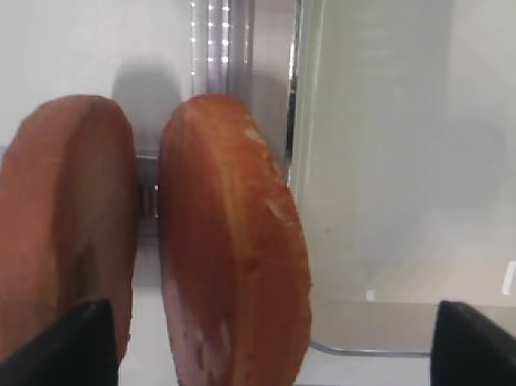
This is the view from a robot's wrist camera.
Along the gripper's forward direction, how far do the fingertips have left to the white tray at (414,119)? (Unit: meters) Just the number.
0.104
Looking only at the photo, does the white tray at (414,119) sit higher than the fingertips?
yes
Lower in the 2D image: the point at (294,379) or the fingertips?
the point at (294,379)
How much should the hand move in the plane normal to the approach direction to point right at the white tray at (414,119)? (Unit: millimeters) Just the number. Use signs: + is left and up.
-55, 20
